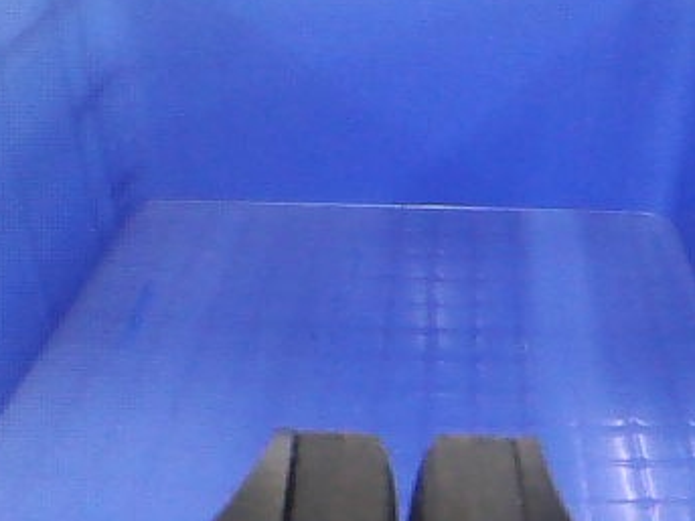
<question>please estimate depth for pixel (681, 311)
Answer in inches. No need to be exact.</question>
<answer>18</answer>
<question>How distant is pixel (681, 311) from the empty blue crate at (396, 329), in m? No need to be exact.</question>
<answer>0.13</answer>
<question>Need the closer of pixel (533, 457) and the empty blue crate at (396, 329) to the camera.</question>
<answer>pixel (533, 457)</answer>
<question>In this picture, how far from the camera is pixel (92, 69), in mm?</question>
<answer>460</answer>
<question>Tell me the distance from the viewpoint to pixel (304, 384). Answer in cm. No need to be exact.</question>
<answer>42</answer>
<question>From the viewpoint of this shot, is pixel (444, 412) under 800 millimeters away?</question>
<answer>yes</answer>
